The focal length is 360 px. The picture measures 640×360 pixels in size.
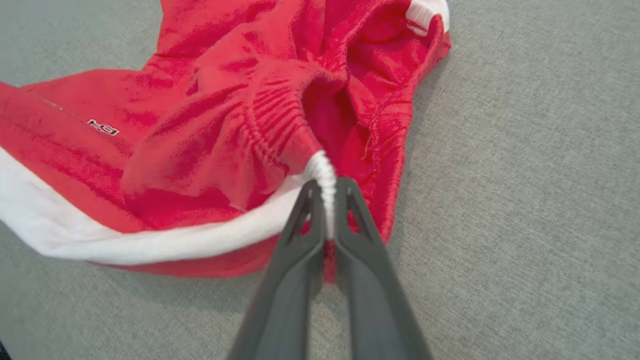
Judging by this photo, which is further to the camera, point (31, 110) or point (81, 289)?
point (81, 289)

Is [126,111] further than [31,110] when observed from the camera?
Yes

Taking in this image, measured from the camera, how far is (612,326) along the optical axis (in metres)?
0.162

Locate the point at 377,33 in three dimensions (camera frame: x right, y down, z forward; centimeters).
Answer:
(3.6, -9.4, 22.8)

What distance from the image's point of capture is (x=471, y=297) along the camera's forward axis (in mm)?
175

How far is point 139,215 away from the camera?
0.178m

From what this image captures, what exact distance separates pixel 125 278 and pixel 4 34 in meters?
0.315

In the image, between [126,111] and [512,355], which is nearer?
[512,355]

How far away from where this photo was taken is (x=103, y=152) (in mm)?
195

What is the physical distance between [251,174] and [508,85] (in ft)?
0.563

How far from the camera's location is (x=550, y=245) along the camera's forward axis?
0.179m

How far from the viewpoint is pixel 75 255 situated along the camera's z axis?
0.496 feet

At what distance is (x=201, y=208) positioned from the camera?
17.2 centimetres

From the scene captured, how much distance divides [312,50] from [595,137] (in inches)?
6.50

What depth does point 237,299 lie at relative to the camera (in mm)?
194

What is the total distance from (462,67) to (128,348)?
0.260 meters

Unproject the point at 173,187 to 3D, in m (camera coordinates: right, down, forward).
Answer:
(-0.067, 0.004, 0.164)

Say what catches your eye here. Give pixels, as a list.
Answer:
- elastic waistband (324, 175)
